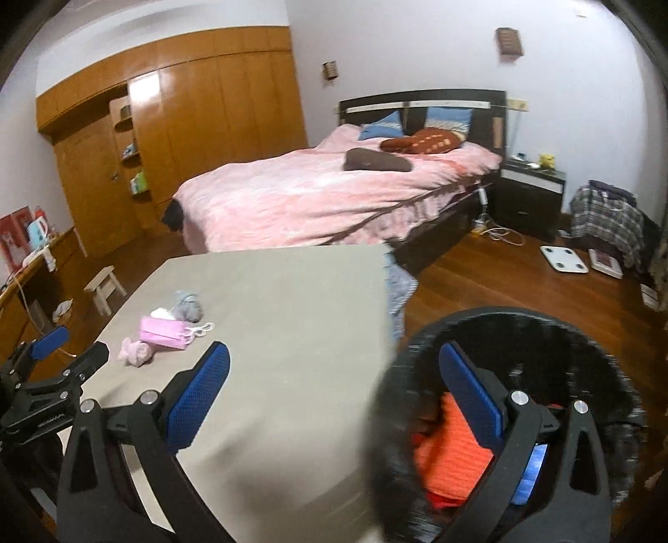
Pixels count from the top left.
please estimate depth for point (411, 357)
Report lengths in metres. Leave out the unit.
0.243
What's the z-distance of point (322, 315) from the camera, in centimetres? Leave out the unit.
35.6
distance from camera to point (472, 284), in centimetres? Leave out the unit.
110.4
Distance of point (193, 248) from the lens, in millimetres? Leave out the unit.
1359
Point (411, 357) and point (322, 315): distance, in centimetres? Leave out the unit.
15.1
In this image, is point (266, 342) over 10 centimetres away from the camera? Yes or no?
yes
